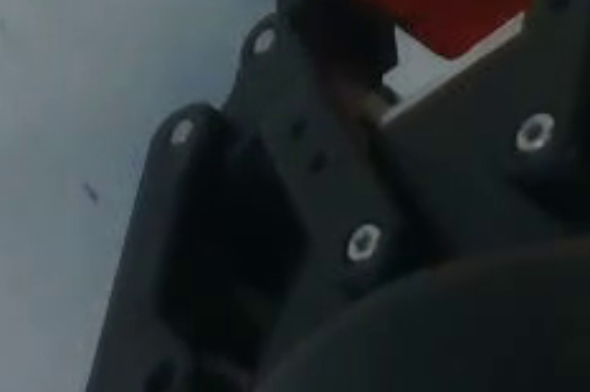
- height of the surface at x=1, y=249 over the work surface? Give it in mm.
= 0
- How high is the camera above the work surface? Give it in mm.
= 256
